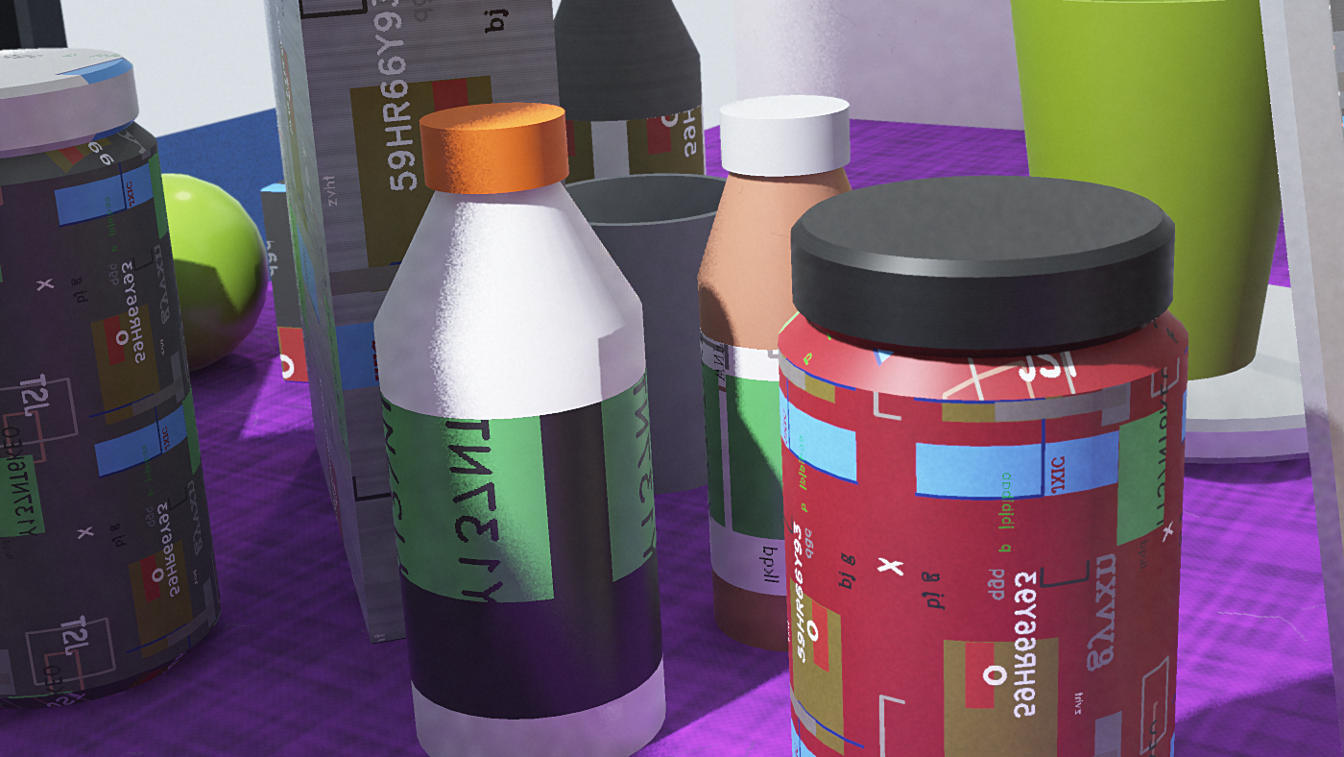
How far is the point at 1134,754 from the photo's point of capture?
30.4cm

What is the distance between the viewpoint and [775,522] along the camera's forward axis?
44.6 centimetres

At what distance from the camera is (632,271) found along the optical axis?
528 millimetres

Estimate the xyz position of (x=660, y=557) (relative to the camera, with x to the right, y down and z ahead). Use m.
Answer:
(-0.003, 0.049, 0.514)

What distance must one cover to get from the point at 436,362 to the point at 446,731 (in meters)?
0.09

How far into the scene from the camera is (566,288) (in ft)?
1.25

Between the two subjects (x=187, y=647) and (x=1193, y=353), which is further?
(x=1193, y=353)

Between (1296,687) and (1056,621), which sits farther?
(1296,687)

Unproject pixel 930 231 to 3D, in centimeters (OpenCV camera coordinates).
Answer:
(4.0, -2.3, 29.3)

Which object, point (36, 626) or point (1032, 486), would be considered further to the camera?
point (36, 626)

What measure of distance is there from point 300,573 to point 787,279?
0.17 m

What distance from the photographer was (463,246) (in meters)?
0.38

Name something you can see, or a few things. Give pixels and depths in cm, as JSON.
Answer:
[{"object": "jar", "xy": [983, 471], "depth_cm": 28.1}]

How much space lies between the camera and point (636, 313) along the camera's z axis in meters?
0.40

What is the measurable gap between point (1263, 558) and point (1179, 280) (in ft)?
0.25

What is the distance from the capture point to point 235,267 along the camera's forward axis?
2.202 ft

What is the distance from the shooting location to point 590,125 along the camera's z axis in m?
0.62

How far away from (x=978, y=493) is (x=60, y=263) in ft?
0.75
